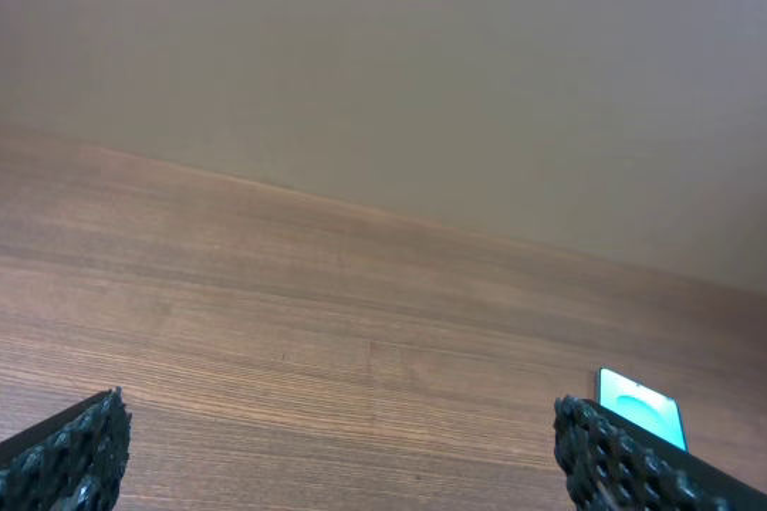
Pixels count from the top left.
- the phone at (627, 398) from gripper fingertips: 0.396 meters
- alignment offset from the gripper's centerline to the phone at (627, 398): 0.240 meters right and 0.213 meters down
